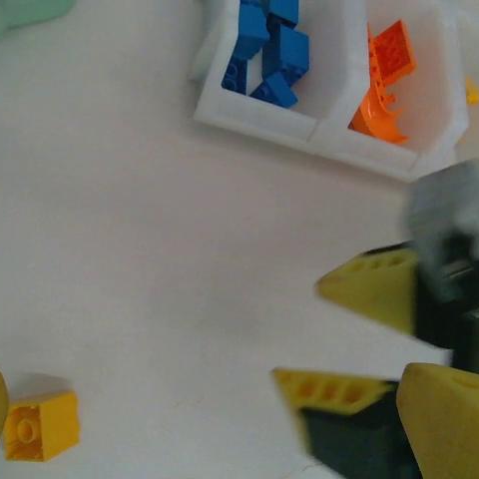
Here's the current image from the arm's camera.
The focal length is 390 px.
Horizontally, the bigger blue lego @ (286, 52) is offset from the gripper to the right.
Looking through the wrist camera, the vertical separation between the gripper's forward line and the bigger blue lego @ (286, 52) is 7.1 cm up.
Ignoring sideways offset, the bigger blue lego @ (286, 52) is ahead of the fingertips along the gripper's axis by 32.2 cm.
